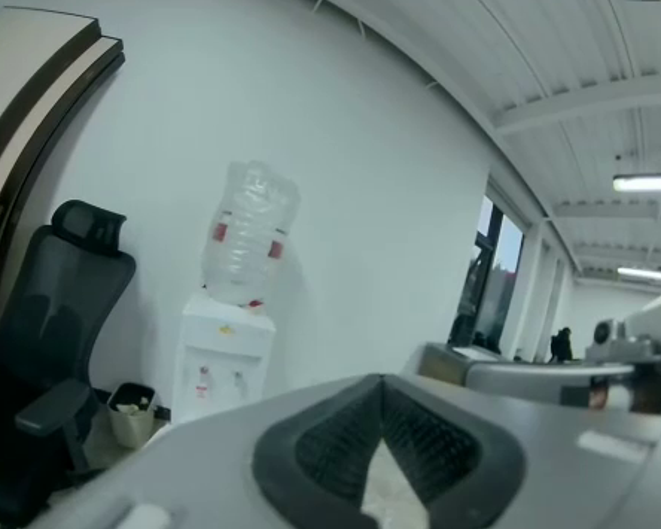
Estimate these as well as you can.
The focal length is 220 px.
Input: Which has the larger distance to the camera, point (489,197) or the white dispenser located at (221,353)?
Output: point (489,197)
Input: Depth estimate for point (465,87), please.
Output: 131.8 centimetres
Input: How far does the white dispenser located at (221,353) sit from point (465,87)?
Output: 230.1 centimetres
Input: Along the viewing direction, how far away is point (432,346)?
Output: 145.9 centimetres
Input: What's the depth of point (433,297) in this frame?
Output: 156.0 centimetres
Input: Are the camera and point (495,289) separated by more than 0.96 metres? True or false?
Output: true
